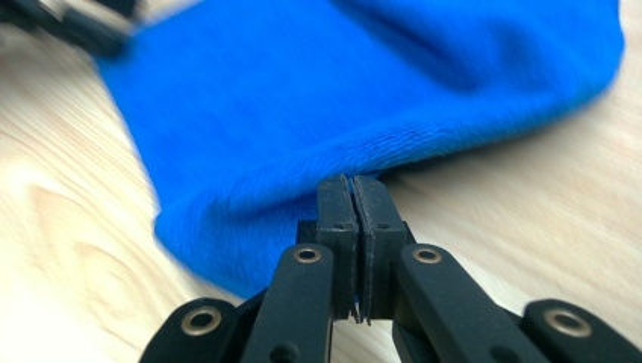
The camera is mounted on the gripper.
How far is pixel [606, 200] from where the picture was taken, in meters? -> About 0.137 m.
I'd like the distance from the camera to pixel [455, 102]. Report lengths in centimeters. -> Somewhere near 15.8 cm.
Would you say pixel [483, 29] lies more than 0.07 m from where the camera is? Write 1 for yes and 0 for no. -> 1
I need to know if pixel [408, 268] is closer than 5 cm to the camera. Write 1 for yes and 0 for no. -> 0
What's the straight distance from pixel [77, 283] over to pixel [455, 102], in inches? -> roughly 7.8 in
